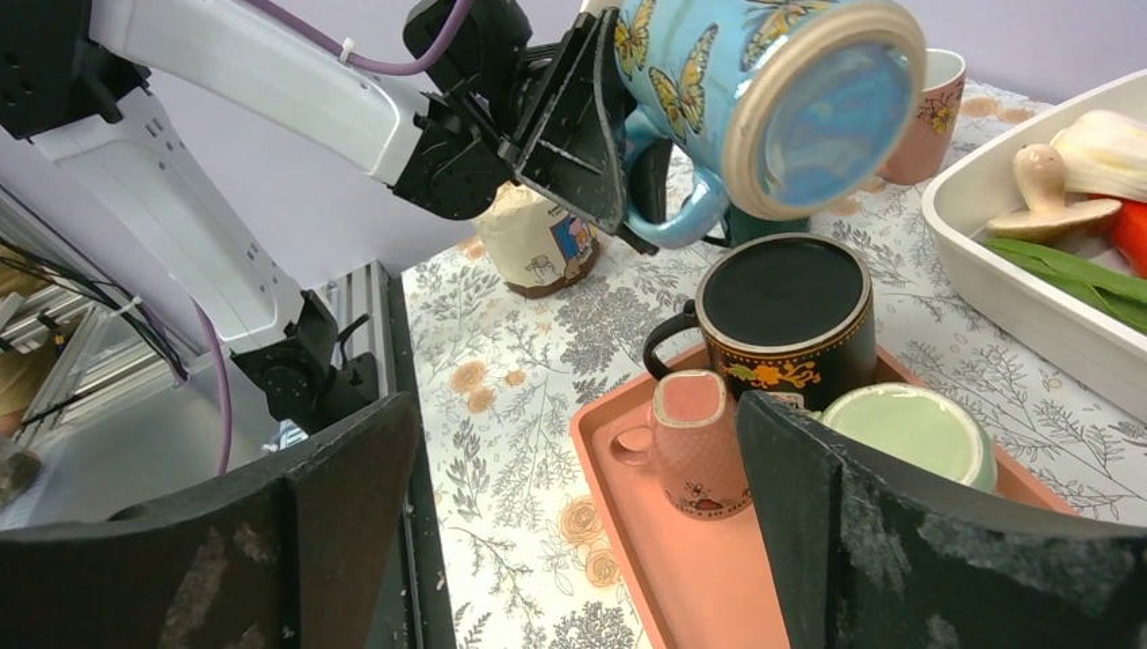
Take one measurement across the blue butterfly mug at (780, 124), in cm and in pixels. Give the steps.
Actual size ≈ 12.6 cm
Endpoints: (625, 124), (906, 124)
Apparent size = 906 − 625 = 281 px
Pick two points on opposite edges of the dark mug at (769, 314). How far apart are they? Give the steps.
Actual size ≈ 10.8 cm
Endpoints: (689, 300), (874, 333)
Apparent size = √((874 − 689)² + (333 − 300)²) = 188 px
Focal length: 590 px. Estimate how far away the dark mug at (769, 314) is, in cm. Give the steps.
Depth = focal length × actual size / apparent size = 590 × 10.8 / 188 = 33.9 cm
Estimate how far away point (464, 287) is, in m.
0.708
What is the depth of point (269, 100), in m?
0.357
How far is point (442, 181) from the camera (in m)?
0.396
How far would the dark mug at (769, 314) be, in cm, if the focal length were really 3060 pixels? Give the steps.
Depth = focal length × actual size / apparent size = 3060 × 10.8 / 188 = 175.8 cm
